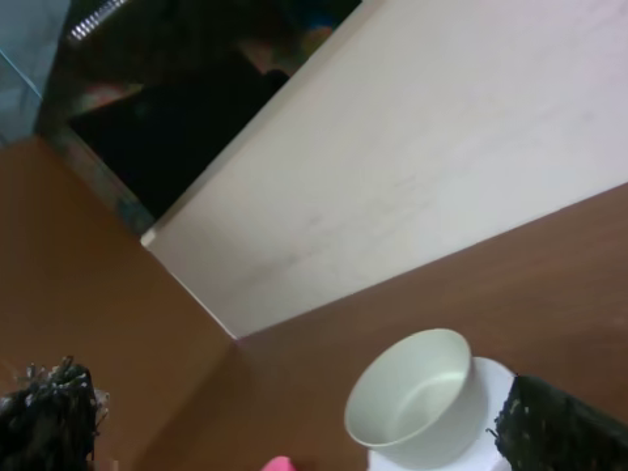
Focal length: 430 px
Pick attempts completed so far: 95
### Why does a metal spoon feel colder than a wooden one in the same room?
Metal conducts heat away from your hand faster than wood does.

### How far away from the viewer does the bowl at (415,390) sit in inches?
Somewhere near 15.6 inches.

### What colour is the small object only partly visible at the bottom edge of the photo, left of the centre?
Bright pink

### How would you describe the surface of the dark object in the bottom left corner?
It looks rough and ragged, with frayed, shiny bits sticking out.

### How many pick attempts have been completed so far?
95 pick attempts

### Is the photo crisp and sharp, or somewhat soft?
The photo is somewhat soft, with blurry details in the background.

